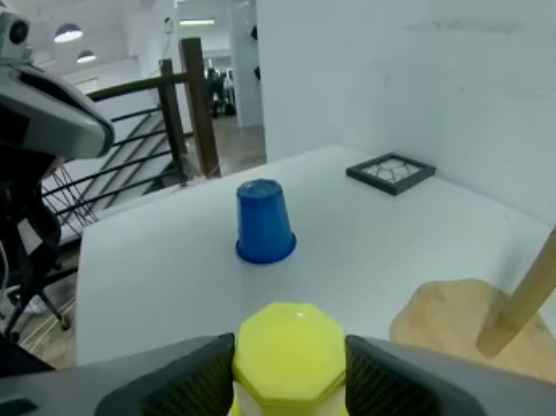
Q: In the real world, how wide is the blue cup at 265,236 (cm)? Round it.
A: 5 centimeters.
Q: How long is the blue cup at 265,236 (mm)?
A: 91 millimeters.
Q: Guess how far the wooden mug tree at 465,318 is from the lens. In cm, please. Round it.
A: 18 centimeters.
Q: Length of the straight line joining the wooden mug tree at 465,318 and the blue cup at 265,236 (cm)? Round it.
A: 21 centimeters.
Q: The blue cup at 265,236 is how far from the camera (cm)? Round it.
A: 26 centimeters.
